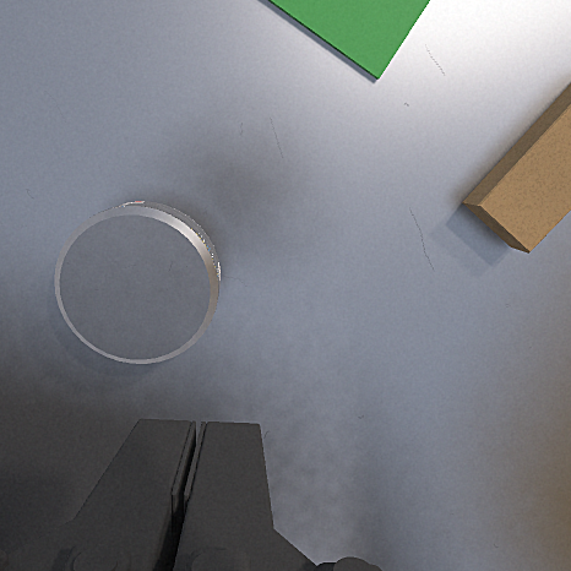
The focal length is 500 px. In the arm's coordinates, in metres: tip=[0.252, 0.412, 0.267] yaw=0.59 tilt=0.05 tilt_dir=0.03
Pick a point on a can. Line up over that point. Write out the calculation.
Can: pixel (137, 282)
Spot straight below the gripper: (228, 258)
Offset right in the image ≈ -0.045 m
Offset up in the image ≈ -0.006 m
Image right, in the arm's axes = (cos(yaw), sin(yaw)) = (cos(0.59), sin(0.59)) = (0.831, 0.556)
Image up, in the arm's axes = (-sin(yaw), cos(yaw)) = (-0.556, 0.831)
Move = offset right × image right + offset up × image up = -0.045 × (0.831, 0.556) + (-0.006) × (-0.556, 0.831) = (-0.034, -0.030) m
Target = tip + move = (0.252, 0.412) + (-0.034, -0.030) = (0.218, 0.382) m
Length of the move = √((-0.034)² + (-0.030)²) = 0.045 m
Lined up before the move (within 0.02 m)? 0.045 ≥ 0.02, so no
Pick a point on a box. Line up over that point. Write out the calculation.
Box: pixel (561, 157)
Spot straight below the gripper: (228, 258)
Offset right in the image ≈ 0.171 m
Offset up in the image ≈ 0.063 m
Image right, in the arm's axes = (cos(yaw), sin(yaw)) = (cos(0.59), sin(0.59)) = (0.831, 0.556)
Image up, in the arm's axes = (-sin(yaw), cos(yaw)) = (-0.556, 0.831)
Move = offset right × image right + offset up × image up = 0.171 × (0.831, 0.556) + 0.063 × (-0.556, 0.831) = (0.107, 0.147) m
Target = tip + move = (0.252, 0.412) + (0.107, 0.147) = (0.359, 0.559) m
Length of the move = √(0.107² + 0.147²) = 0.182 m
Lined up before the move (within 0.02 m)? 0.182 ≥ 0.02, so no
